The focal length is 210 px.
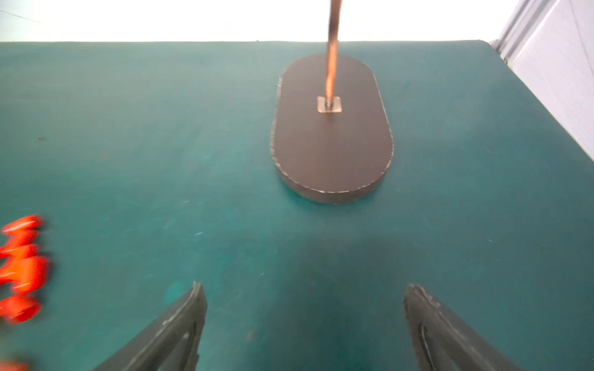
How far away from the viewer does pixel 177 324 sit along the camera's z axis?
7.8 centimetres

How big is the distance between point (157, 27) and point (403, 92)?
0.468m

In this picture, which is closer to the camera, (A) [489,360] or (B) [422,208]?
(A) [489,360]

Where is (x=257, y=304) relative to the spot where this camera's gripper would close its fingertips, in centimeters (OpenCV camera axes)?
(-3.2, 3.3, 5.6)

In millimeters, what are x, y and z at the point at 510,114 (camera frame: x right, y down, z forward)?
(259, -78, 259)

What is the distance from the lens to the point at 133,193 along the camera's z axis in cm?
20.7

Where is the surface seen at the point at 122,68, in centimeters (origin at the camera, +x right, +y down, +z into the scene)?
(-29.6, -17.4, 34.3)

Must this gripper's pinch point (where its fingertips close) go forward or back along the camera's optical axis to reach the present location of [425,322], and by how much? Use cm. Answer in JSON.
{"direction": "back", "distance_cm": 1.8}

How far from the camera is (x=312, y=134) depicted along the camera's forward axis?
21.7 cm

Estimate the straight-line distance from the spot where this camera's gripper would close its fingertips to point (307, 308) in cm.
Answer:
6.4

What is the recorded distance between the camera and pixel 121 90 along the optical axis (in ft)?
1.004

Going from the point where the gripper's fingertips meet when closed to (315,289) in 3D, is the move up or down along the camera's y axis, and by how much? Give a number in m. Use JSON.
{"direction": "down", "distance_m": 0.025}

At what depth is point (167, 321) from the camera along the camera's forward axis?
77 millimetres

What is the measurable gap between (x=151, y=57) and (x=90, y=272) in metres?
0.343

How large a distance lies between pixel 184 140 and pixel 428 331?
0.878 feet

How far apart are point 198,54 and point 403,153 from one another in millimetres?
370

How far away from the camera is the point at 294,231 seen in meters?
0.182

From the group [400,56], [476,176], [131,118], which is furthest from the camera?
[400,56]

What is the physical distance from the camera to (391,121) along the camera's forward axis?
0.254 meters

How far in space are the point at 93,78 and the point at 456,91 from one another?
0.544 meters

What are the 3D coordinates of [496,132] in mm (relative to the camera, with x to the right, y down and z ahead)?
(226, -53, 241)

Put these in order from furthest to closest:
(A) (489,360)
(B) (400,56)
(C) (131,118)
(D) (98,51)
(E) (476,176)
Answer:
(D) (98,51) > (B) (400,56) > (C) (131,118) > (E) (476,176) > (A) (489,360)

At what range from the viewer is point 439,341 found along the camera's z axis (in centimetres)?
7.0

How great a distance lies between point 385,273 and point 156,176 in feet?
0.768

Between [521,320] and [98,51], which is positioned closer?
[521,320]

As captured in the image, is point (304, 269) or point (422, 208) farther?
point (422, 208)

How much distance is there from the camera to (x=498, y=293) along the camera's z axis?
0.497 feet
